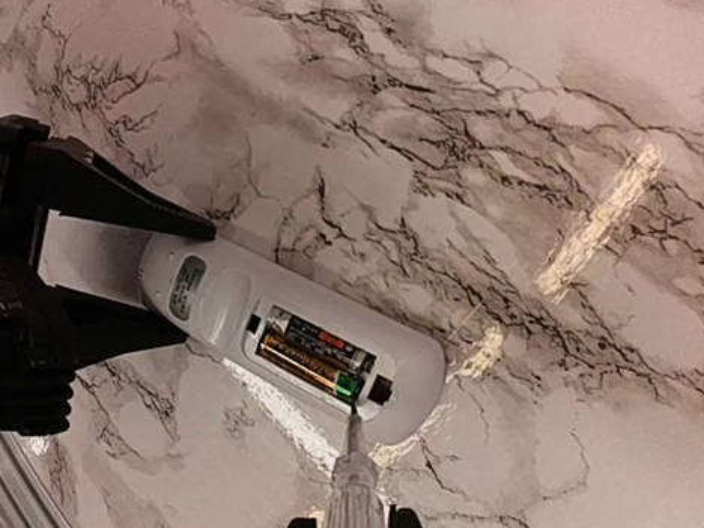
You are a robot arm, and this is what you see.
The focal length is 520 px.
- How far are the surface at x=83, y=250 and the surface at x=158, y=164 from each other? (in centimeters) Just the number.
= 6.8
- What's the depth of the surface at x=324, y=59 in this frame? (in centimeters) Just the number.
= 22.4
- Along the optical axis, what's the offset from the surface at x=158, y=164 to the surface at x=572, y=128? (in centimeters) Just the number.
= -6.2
